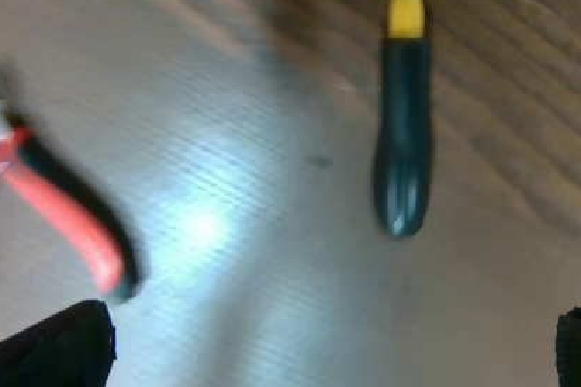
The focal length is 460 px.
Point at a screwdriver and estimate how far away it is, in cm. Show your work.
Position in the image: (404, 155)
Endpoints: (382, 74), (430, 77)
Span in pixels = √((430 − 382)² + (77 − 74)²) = 48 px
True span ≈ 1.7 cm
Distance = focal length × true span ÷ span in pixels = 460 × 1.7 ÷ 48 = 16.3 cm
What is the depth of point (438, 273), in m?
0.20
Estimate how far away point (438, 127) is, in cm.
18.2
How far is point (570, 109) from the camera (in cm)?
18.1
